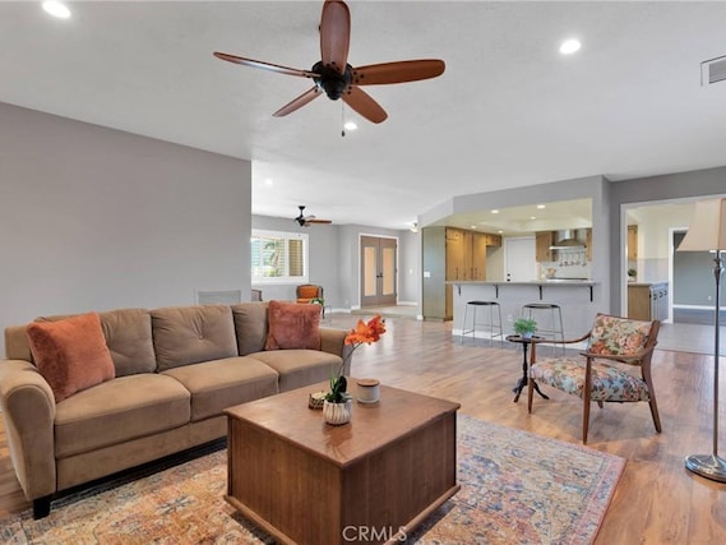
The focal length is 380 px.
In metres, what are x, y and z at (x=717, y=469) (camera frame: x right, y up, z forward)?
(2.03, -1.12, 2.14)

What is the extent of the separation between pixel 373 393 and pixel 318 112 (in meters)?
2.53

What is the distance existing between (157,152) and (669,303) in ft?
32.6

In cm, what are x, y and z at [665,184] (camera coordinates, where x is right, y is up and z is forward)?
(443, 129, 548)

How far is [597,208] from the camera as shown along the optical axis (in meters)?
5.46

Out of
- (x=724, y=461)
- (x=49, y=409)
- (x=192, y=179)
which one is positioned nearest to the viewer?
(x=49, y=409)

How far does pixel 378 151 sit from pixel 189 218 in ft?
7.66

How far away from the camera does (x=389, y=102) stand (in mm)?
3166

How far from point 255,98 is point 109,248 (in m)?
2.19

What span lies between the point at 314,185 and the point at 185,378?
4355 mm

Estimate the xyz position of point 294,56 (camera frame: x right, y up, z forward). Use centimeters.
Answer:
(-45, 143, 255)

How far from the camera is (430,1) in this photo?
6.53 ft

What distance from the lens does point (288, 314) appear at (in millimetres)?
3458

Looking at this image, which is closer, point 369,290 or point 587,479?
point 587,479

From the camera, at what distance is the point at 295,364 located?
293 centimetres

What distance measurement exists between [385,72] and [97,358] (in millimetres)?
2384

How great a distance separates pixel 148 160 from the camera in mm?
4170

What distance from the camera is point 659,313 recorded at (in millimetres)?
7584

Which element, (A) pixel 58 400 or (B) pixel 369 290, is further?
(B) pixel 369 290

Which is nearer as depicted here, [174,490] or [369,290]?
[174,490]

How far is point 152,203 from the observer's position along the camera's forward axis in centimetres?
421

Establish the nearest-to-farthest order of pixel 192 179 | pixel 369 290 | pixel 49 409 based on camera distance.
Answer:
pixel 49 409
pixel 192 179
pixel 369 290

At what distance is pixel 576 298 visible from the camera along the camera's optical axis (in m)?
5.69
